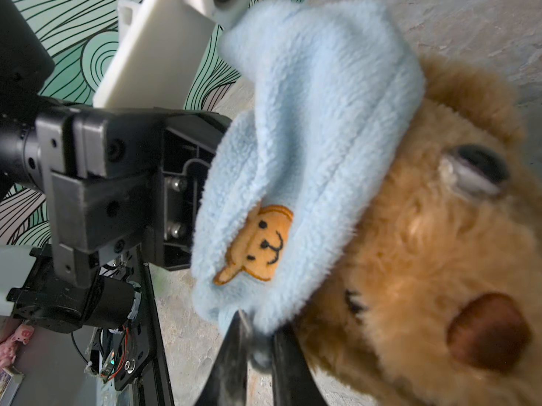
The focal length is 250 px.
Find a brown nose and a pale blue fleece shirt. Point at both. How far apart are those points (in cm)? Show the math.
Brown nose: at (487, 332), depth: about 5.6 cm
Pale blue fleece shirt: at (315, 116), depth: about 6.6 cm
Offset across the image: about 6.0 cm
Depth offset = 6.6 - 5.6 = 1.0 cm
Total distance = sqrt(offset across the image^2 + depth offset^2) = sqrt(6.0^2 + 1.0^2) = 6.1 cm
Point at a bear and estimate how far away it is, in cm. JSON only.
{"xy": [430, 251], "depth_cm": 6.0}
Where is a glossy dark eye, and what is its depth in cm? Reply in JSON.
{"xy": [476, 171], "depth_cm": 5.7}
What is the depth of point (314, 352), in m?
0.08
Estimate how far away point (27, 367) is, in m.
0.51
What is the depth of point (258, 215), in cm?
8.0
